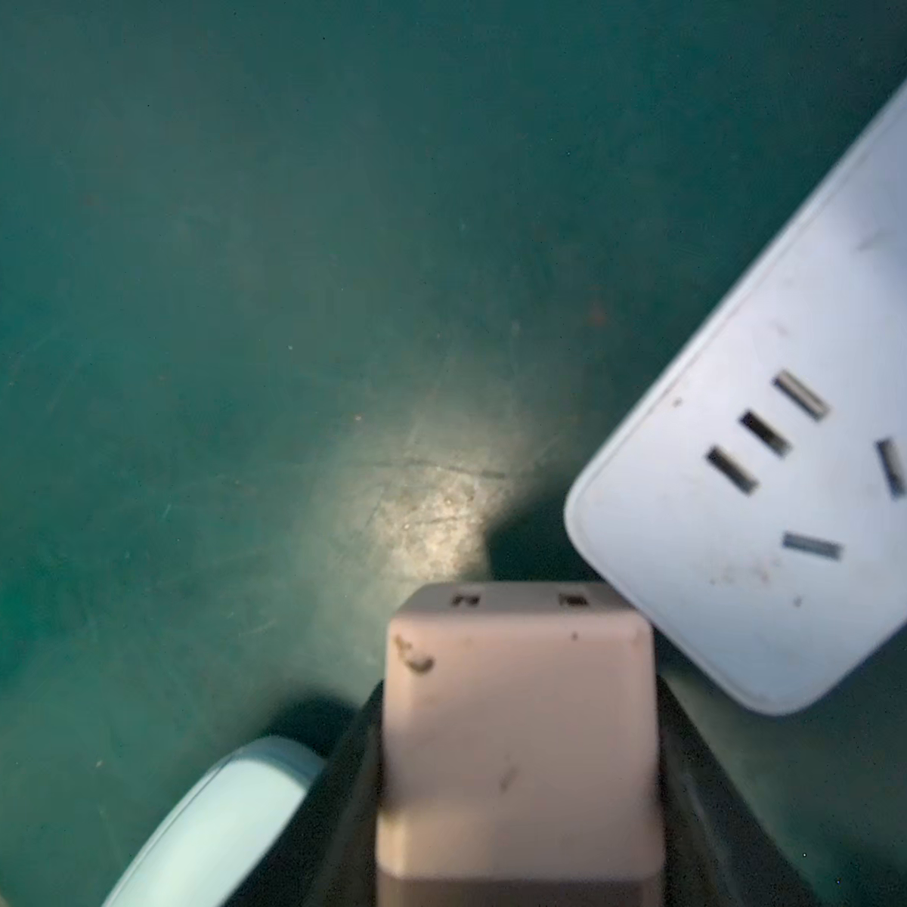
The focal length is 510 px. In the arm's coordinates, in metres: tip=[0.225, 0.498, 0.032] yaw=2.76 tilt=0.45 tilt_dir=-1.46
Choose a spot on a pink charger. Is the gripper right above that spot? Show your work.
Pink charger: at (518, 778)
Spot straight below the gripper: (512, 722)
Gap right in the image ≈ 0.006 m
Gap up in the image ≈ 0.007 m (measured in the arm's xy plane; from this camera angle, the point appears below the landing spot)
Image right, in the arm's axes = (cos(yaw), sin(yaw)) = (cos(2.76), sin(2.76)) = (-0.928, 0.372)
Image up, in the arm's axes = (-sin(yaw), cos(yaw)) = (-0.372, -0.928)
Move = gap right * image right + gap up * image up = 0.006 * (-0.928, 0.372) + 0.007 * (-0.372, -0.928) = (-0.008, -0.004) m
New position = tip + move = (0.225, 0.498) + (-0.008, -0.004) = (0.217, 0.494) m
Distance to move = sqrt((-0.008)^2 + (-0.004)^2) = 0.009 m
Lined up (within 0.02 m)? 0.009 < 0.02, so yes
